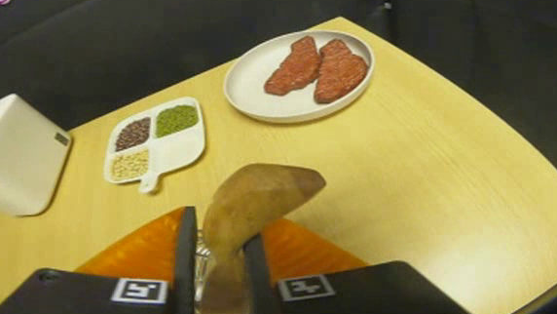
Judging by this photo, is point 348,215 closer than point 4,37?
Yes

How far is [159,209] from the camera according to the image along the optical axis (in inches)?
11.10

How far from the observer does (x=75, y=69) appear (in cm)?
44.2

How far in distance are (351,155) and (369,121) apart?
0.05 meters

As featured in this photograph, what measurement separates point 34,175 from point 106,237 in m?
0.18

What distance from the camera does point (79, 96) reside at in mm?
490

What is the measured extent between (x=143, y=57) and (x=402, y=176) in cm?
49.5

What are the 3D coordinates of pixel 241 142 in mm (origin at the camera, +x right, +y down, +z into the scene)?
(-40, -17, 316)

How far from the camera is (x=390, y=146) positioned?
0.850ft

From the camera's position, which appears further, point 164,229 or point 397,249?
point 397,249

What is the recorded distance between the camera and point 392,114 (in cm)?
28.1

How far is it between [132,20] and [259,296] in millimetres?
524

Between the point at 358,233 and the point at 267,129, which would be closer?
the point at 358,233

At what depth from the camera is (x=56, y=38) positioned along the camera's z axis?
1.233ft

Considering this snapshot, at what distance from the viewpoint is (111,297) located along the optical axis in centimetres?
6.3

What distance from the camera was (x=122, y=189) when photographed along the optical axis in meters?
0.31

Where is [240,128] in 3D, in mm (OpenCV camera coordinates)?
(-43, -37, 331)
